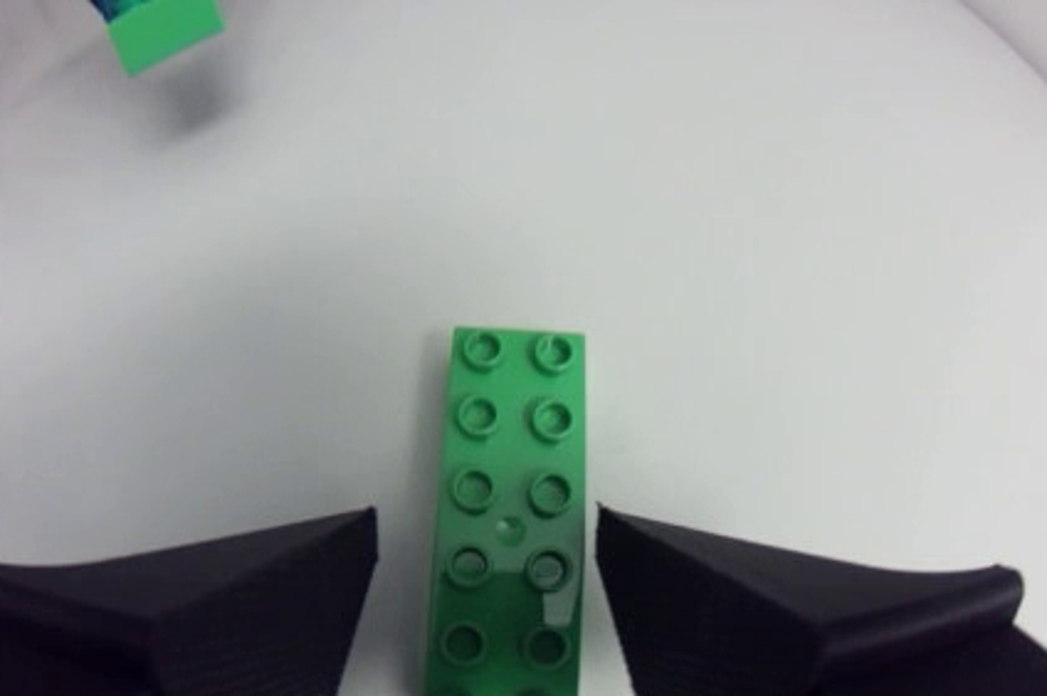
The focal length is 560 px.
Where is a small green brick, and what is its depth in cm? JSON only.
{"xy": [512, 452], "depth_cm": 12.0}
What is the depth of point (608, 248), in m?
0.17
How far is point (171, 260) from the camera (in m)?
0.17
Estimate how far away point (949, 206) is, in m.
0.18
